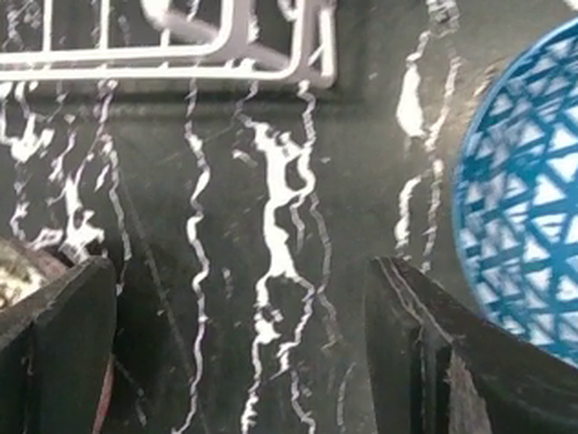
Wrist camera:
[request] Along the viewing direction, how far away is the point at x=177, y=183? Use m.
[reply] 0.309
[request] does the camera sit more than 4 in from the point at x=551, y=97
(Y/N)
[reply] Y.
